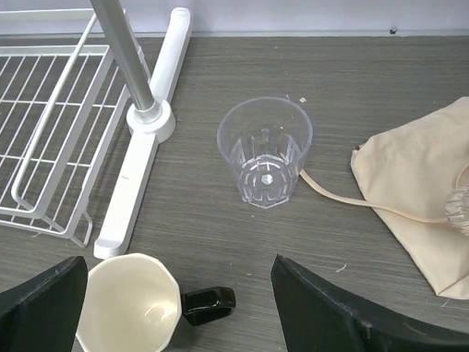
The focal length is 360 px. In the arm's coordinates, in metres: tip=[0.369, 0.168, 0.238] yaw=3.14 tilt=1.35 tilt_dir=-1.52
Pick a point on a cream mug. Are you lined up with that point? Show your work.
Cream mug: pixel (138, 319)
Where the gripper would land, going straight down: (233, 345)
Error right in the picture ≈ -0.089 m
Error up in the picture ≈ 0.024 m
Picture right, in the arm's axes = (cos(yaw), sin(yaw)) = (cos(3.14), sin(3.14)) = (-1.000, 0.002)
Picture up, in the arm's axes = (-sin(yaw), cos(yaw)) = (-0.002, -1.000)
Move = error right · picture right + error up · picture up = -0.089 · (-1.000, 0.002) + 0.024 · (-0.002, -1.000) = (0.089, -0.024) m
New position = tip + move = (0.369, 0.168) + (0.089, -0.024) = (0.458, 0.144) m
Distance to move = √(0.089² + (-0.024)²) = 0.092 m
Lined up (within 0.02 m)? 0.092 ≥ 0.02, so no
